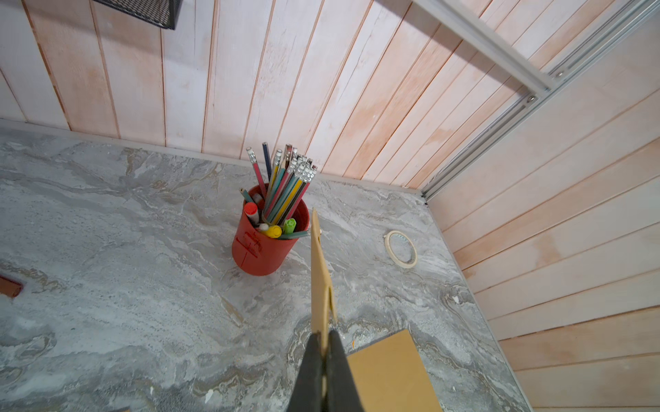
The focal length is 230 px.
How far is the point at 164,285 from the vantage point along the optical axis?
0.316 m

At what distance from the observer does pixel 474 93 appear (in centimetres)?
54.2

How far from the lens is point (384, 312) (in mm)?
447

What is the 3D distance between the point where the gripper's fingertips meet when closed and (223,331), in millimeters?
282

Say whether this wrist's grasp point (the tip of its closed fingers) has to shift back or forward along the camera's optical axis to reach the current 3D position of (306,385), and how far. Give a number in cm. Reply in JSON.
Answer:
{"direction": "back", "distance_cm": 2.8}

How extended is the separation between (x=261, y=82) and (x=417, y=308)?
20.44 inches

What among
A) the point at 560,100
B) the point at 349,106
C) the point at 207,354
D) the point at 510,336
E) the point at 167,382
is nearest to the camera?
the point at 167,382

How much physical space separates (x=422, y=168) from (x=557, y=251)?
36.2 cm

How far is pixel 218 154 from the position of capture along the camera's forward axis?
1.632 feet

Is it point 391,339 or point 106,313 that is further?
point 391,339

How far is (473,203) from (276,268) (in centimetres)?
60.6

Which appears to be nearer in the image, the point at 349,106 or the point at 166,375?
the point at 166,375

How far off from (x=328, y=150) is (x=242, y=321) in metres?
0.392

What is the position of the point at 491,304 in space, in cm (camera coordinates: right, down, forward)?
(45.7, 23.9, 63.0)

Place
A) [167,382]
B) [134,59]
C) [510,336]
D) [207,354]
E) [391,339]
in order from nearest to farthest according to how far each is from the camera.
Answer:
[167,382] < [207,354] < [134,59] < [391,339] < [510,336]

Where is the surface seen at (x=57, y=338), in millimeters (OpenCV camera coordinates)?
(-288, 129, 248)

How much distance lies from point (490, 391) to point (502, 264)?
292mm

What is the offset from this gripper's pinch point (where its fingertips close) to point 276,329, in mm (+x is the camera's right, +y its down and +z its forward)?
(-72, 117, 253)

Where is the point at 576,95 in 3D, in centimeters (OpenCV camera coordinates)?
(55.4, -23.8, 50.8)

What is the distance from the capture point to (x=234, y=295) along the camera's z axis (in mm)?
347

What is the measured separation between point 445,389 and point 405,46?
592 millimetres

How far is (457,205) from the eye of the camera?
0.717 metres

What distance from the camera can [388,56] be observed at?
0.432 metres

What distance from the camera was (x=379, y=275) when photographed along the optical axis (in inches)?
19.25

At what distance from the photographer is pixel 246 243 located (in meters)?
0.319

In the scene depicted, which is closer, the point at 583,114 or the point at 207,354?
the point at 207,354

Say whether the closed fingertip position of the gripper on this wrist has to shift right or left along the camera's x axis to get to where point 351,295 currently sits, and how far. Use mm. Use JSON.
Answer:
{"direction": "right", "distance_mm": 52}
